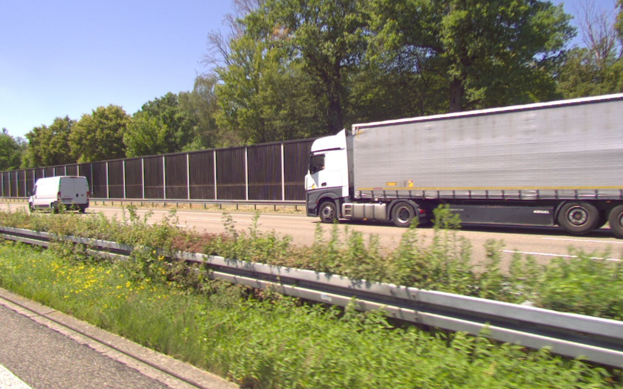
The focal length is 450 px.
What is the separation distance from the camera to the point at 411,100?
4070 centimetres

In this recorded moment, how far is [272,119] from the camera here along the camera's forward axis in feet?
120

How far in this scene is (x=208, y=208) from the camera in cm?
3826

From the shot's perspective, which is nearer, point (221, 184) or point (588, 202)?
point (588, 202)

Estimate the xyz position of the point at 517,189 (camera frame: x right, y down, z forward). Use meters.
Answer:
(6.55, -0.17, 14.49)

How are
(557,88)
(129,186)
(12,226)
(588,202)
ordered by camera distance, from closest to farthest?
(12,226) < (588,202) < (557,88) < (129,186)

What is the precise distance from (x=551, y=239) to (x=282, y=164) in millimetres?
22199

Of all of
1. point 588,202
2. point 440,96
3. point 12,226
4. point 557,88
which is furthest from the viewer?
point 440,96

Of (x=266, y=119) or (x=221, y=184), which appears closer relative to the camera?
(x=266, y=119)

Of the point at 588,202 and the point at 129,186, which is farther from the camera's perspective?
the point at 129,186

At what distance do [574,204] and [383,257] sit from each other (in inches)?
312

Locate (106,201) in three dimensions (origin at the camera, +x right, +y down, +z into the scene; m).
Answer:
(-13.12, 0.43, 29.09)

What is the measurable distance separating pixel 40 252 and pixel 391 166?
13.1 metres

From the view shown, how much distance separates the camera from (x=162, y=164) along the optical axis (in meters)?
43.6

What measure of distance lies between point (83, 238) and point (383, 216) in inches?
474

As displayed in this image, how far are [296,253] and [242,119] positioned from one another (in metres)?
25.9

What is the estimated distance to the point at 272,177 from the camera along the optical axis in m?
33.8

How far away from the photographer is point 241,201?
119 ft

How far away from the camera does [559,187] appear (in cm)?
1368

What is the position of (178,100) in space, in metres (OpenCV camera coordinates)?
(-22.99, -15.91, 78.39)

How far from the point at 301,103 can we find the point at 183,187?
1369 cm

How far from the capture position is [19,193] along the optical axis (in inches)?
2821

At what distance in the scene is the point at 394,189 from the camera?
17308mm
